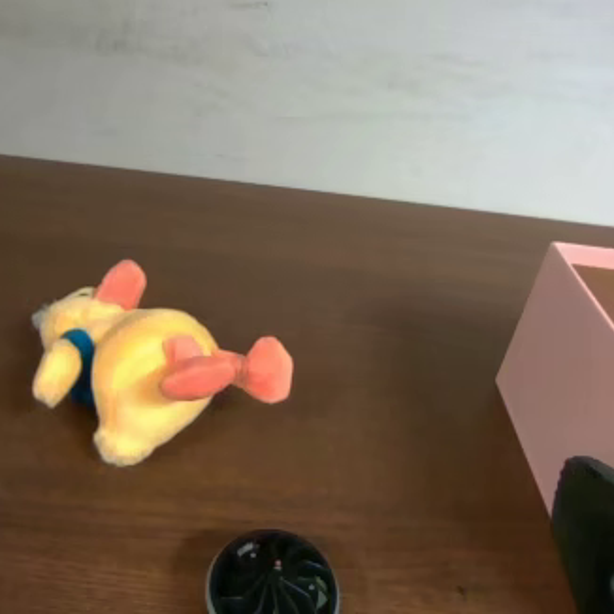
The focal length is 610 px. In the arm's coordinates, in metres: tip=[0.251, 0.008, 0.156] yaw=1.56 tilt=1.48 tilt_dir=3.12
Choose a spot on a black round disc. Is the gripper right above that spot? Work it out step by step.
Black round disc: at (272, 577)
Spot straight below the gripper: below the picture
Gap right in the picture ≈ 0.021 m
Gap up in the picture ≈ 0.079 m
Picture right, in the arm's axes = (cos(yaw), sin(yaw)) = (cos(1.56), sin(1.56)) = (0.011, 1.000)
Picture up, in the arm's axes = (-sin(yaw), cos(yaw)) = (-1.000, 0.011)
Move = gap right · picture right + gap up · picture up = 0.021 · (0.011, 1.000) + 0.079 · (-1.000, 0.011) = (-0.079, 0.022) m
New position = tip + move = (0.251, 0.008) + (-0.079, 0.022) = (0.172, 0.030) m
Length of the move = √((-0.079)² + 0.022²) = 0.082 m
Lined up (within 0.02 m)? 0.082 ≥ 0.02, so no
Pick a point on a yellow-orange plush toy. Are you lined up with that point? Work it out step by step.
Yellow-orange plush toy: at (136, 373)
Spot straight below the gripper: below the picture
Gap right in the picture ≈ -0.047 m
Gap up in the picture ≈ 0.163 m
Picture right, in the arm's axes = (cos(yaw), sin(yaw)) = (cos(1.56), sin(1.56)) = (0.011, 1.000)
Picture up, in the arm's axes = (-sin(yaw), cos(yaw)) = (-1.000, 0.011)
Move = gap right · picture right + gap up · picture up = -0.047 · (0.011, 1.000) + 0.163 · (-1.000, 0.011) = (-0.164, -0.045) m
New position = tip + move = (0.251, 0.008) + (-0.164, -0.045) = (0.087, -0.037) m
Length of the move = √((-0.164)² + (-0.045)²) = 0.170 m
Lined up (within 0.02 m)? 0.170 ≥ 0.02, so no
